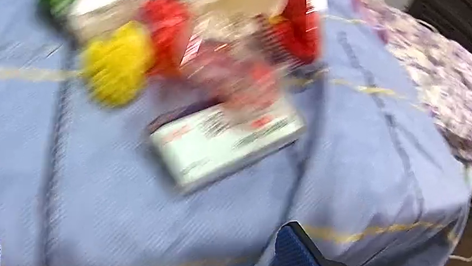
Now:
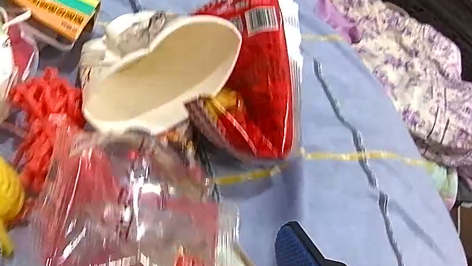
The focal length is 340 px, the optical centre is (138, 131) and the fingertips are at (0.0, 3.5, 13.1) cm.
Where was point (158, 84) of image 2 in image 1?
[237, 12]
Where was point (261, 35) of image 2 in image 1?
out of view
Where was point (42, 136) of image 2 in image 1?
[164, 29]
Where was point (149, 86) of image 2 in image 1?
[231, 13]
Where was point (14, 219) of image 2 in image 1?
[148, 71]
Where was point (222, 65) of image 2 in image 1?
[275, 0]
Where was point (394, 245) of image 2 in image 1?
[401, 150]
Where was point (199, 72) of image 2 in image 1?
[261, 6]
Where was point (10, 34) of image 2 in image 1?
out of view
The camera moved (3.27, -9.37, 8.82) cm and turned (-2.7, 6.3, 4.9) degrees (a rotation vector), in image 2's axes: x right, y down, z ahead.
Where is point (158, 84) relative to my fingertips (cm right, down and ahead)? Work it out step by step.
In image 1: (237, 12)
Lens distortion: too large to triangulate
Estimated depth: about 17.0 cm
Right of the camera = (x - centre x) * depth / focal length = (158 - 138) * 17.0 / 340 = 1.0 cm
Down from the camera = (y - centre y) * depth / focal length = (84 - 131) * 17.0 / 340 = -2.4 cm
Offset = (right, down, depth) - fingertips = (1.0, -2.4, 17.0) - (0.0, 3.5, 13.1) = (1.0, -5.9, 3.9) cm
Is that point where the fingertips would close? no
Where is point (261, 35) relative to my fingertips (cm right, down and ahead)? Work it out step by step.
In image 1: out of view, so can't triangulate
Estimated depth: about 17.2 cm
Right of the camera: about 6.7 cm
Down from the camera: about -5.3 cm
Offset = (right, down, depth) - fingertips = (6.7, -5.3, 17.2) - (0.0, 3.5, 13.1) = (6.7, -8.8, 4.1) cm
Is that point where the fingertips would close? no
